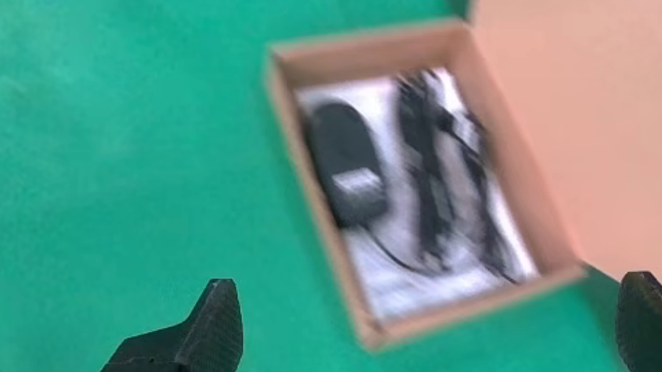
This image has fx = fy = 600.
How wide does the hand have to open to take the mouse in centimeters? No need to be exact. 5
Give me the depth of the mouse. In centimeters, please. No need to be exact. 48
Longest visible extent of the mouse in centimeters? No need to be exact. 10
